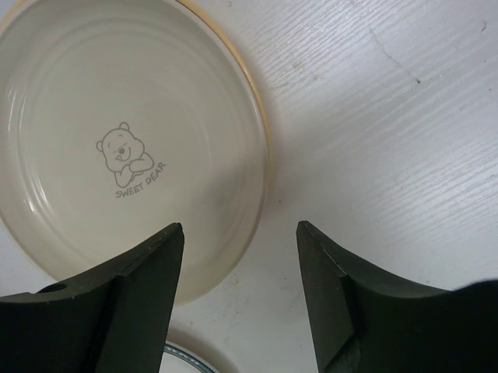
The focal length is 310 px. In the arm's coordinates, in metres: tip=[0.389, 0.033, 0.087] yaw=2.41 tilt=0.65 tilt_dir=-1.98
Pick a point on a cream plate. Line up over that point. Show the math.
Cream plate: pixel (132, 126)
Where the gripper would land: (256, 205)
Error right in the image ≈ -0.080 m
Error up in the image ≈ 0.046 m
Image right, in the arm's axes = (cos(yaw), sin(yaw)) = (cos(2.41), sin(2.41)) = (-0.744, 0.668)
Image up, in the arm's axes = (-sin(yaw), cos(yaw)) = (-0.668, -0.744)
Move = error right × image right + error up × image up = -0.080 × (-0.744, 0.668) + 0.046 × (-0.668, -0.744) = (0.029, -0.088) m
Goal = tip + move = (0.389, 0.033) + (0.029, -0.088) = (0.418, -0.055) m
Distance to move = √(0.029² + (-0.088)²) = 0.093 m
Already lined up (within 0.02 m)? 0.093 ≥ 0.02, so no
